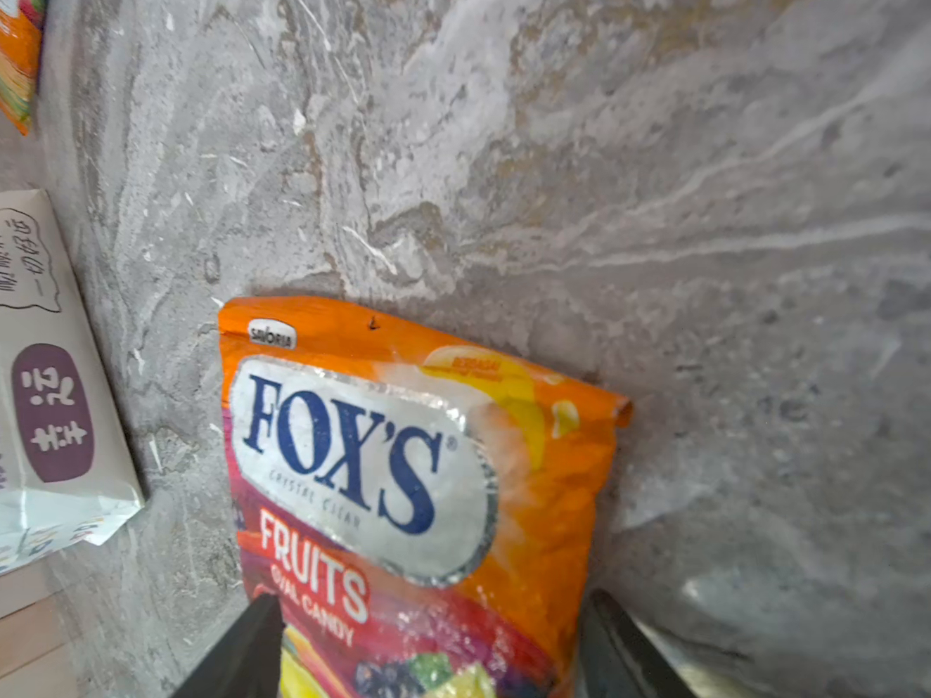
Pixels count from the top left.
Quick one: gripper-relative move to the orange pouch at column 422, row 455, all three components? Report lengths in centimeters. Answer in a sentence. You'd move 0.3 cm to the left, 3.4 cm up and 0.6 cm forward.
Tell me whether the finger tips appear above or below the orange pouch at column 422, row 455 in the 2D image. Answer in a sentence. In the 2D image, the finger tips are below the orange pouch at column 422, row 455.
